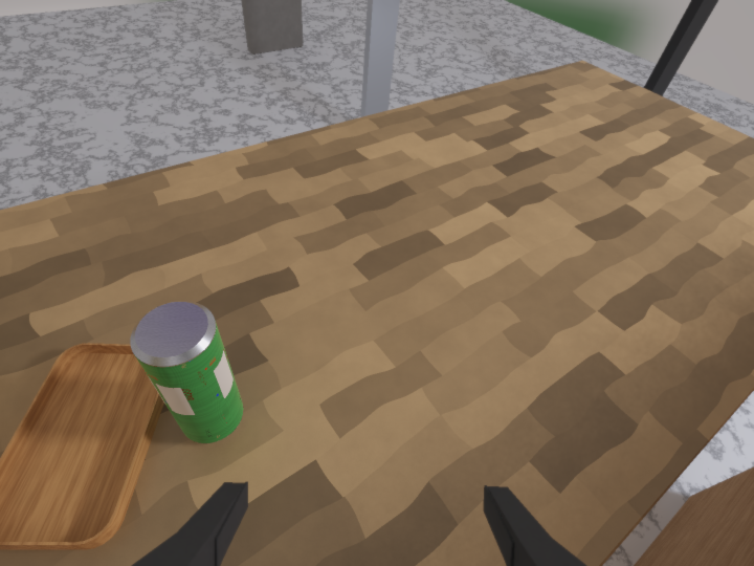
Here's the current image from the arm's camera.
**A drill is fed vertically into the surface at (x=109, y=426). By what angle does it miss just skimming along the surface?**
90 deg.

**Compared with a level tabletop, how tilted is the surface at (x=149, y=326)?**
0 deg.

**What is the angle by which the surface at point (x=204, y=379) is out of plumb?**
0 deg.

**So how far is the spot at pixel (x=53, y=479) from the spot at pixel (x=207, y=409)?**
14.1 cm.

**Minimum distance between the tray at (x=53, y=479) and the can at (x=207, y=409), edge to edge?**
1.9 cm.

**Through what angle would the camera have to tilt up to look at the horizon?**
48 deg.

